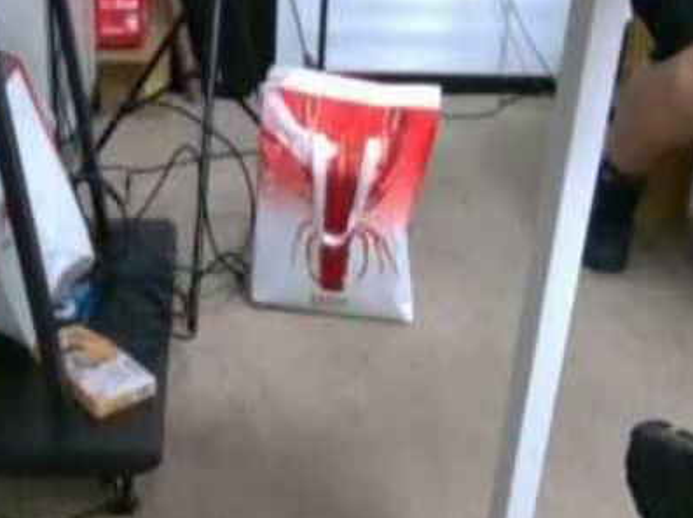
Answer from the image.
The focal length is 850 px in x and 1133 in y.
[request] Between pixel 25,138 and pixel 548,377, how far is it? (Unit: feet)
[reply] The actual distance between pixel 548,377 and pixel 25,138 is close to 2.2 ft.
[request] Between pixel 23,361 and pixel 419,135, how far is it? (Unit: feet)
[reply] The actual distance between pixel 419,135 and pixel 23,361 is close to 2.3 ft.
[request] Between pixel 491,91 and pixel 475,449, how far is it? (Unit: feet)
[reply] The actual distance between pixel 475,449 and pixel 491,91 is close to 6.3 ft.
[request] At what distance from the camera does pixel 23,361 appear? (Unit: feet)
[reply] The picture puts pixel 23,361 at a depth of 3.6 ft.
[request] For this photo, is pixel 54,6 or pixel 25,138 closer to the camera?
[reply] The nearer to the camera, of pixel 54,6 and pixel 25,138, is pixel 25,138.
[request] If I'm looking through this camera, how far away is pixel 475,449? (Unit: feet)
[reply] The picture puts pixel 475,449 at a depth of 4.0 ft.
